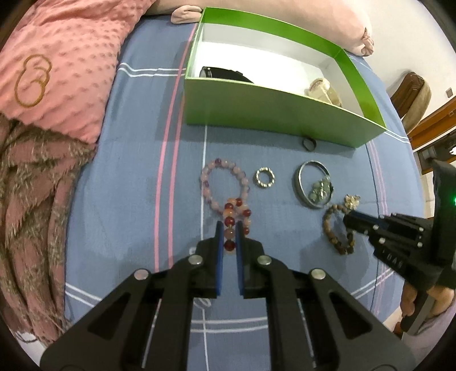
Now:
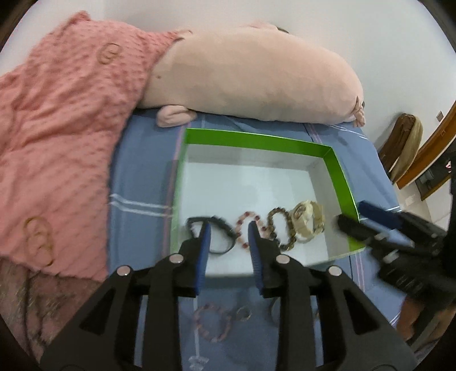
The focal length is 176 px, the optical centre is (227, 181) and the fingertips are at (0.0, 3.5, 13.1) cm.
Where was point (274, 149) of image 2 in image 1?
[289, 37]
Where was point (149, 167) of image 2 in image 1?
[162, 46]
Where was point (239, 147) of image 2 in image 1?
[255, 30]
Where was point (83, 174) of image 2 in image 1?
[96, 39]
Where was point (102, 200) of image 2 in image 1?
[111, 61]
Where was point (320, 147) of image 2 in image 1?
[331, 45]
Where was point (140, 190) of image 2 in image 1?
[151, 60]
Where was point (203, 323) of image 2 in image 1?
[212, 185]
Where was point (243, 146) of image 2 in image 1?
[259, 30]
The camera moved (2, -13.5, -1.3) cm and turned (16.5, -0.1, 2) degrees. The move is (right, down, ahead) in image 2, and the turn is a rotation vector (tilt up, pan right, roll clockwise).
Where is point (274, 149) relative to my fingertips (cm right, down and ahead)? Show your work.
Match in image 1: (289, 37)
Lens distortion: too large to triangulate
Depth by eye ≈ 30.2 cm
Right of the camera ≈ 8.3 cm
Down from the camera ≈ -5.8 cm
Offset = (right, down, depth) − fingertips = (8.3, -5.8, 30.2) − (0.0, 3.5, 13.1) = (8.3, -9.3, 17.1) cm
Between the fingers? no
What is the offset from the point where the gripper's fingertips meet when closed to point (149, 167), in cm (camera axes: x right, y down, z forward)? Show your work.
Match in image 1: (162, 46)
Lens distortion: too large to triangulate
Depth by eye ≈ 29.5 cm
Right of the camera ≈ -14.2 cm
Down from the camera ≈ -2.6 cm
Offset = (right, down, depth) − fingertips = (-14.2, -2.6, 29.5) − (0.0, 3.5, 13.1) = (-14.2, -6.1, 16.4) cm
Between the fingers? no
